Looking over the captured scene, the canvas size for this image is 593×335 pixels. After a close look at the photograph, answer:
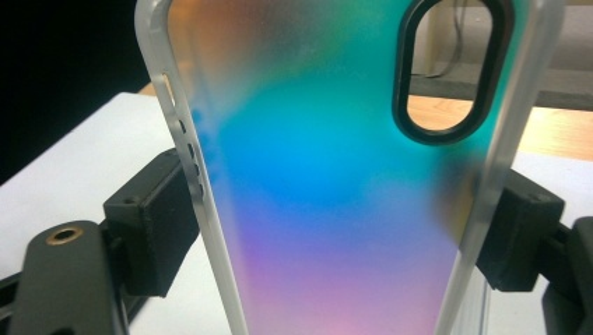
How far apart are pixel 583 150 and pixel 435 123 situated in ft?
0.487

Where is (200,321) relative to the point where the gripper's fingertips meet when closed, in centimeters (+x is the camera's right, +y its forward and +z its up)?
(-9.3, 15.5, -13.0)

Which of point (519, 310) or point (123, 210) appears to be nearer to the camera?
point (123, 210)

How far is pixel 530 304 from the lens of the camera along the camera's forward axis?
21.5 centimetres

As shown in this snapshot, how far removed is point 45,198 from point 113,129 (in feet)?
0.493

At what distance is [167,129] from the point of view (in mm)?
486

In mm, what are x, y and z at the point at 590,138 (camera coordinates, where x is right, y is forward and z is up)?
(321, 329, 31)

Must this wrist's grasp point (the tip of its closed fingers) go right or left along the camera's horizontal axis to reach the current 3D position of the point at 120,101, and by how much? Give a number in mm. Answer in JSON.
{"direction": "left", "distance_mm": 349}

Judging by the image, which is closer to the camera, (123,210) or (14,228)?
(123,210)

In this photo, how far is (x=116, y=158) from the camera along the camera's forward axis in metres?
0.466

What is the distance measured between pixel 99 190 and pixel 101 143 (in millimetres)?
120

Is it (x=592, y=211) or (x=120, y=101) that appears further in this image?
(x=120, y=101)

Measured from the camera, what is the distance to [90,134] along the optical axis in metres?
0.529

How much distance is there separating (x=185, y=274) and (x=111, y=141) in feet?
1.034

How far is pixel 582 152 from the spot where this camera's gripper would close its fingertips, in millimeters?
360

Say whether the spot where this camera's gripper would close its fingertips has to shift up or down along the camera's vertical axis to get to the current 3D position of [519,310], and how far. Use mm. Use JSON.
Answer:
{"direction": "down", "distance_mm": 95}

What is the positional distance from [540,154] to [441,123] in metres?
0.108

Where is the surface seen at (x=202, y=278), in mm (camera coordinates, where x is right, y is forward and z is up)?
(-91, 295, -109)

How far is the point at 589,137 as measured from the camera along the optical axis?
1.085 feet

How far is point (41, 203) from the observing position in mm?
433

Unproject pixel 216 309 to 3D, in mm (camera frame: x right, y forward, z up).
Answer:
(-72, 272, -128)

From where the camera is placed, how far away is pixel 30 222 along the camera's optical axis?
41.1cm

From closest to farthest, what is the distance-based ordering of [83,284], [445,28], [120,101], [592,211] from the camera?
[83,284] < [592,211] < [120,101] < [445,28]

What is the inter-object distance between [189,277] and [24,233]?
27.2cm

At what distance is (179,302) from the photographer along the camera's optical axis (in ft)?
0.933

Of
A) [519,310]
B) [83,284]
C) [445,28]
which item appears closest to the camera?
[83,284]

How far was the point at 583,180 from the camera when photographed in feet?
0.906
